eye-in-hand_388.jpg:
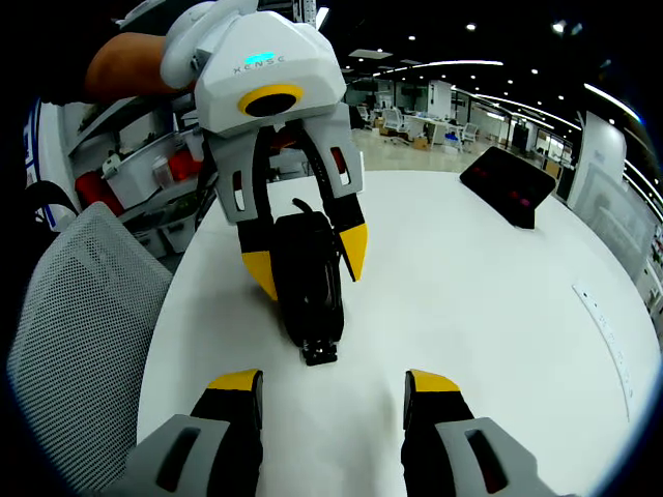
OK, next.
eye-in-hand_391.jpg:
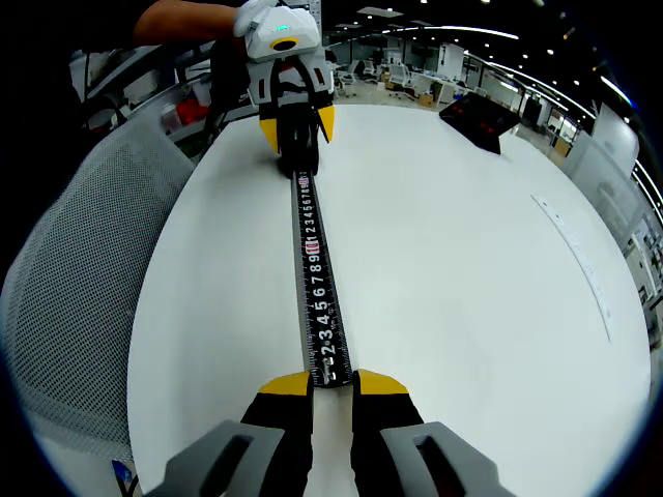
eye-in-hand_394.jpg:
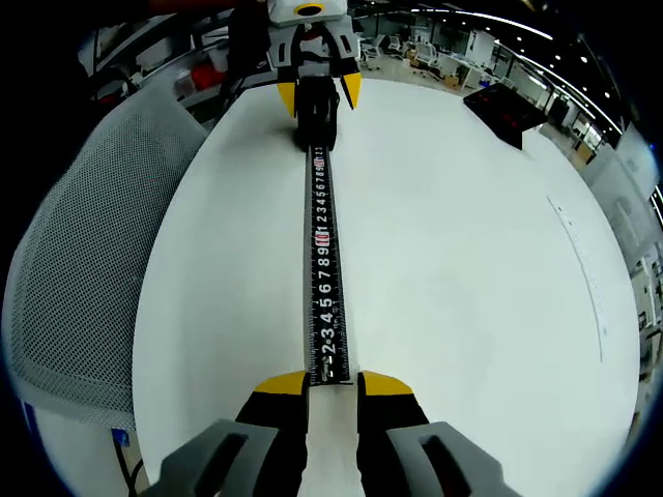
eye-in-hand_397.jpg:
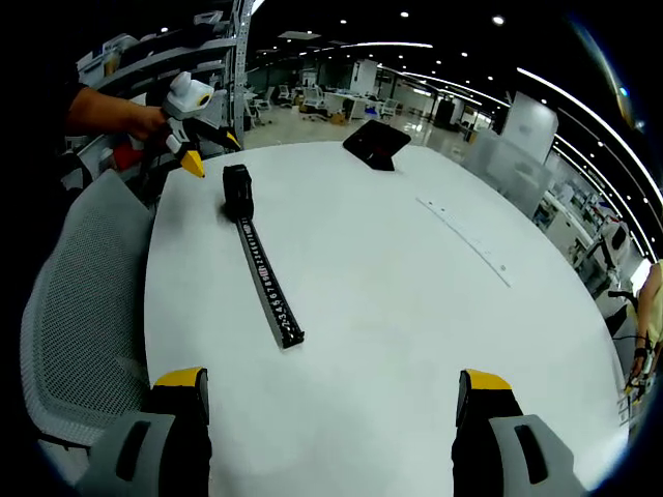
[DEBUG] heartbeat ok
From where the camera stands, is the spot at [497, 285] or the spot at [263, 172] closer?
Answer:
spot at [497, 285]
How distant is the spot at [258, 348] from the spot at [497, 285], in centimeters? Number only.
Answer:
39.2
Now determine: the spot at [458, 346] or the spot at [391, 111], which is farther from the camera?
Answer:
spot at [391, 111]
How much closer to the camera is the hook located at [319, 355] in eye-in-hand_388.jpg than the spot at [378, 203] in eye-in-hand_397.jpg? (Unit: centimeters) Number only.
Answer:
27.2
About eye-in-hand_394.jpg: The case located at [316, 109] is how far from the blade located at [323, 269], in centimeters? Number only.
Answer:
18.4
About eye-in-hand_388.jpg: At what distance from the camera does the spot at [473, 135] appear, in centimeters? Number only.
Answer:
349.7
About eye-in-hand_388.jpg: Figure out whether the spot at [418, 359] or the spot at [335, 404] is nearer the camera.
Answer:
spot at [335, 404]
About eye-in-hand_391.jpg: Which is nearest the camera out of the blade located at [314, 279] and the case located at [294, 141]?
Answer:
blade
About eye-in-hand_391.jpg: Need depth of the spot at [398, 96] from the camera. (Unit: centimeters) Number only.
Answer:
305.2
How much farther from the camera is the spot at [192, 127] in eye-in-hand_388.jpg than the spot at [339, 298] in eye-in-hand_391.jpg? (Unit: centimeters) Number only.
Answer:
65.4
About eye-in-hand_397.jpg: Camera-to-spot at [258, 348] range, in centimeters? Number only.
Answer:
21.2
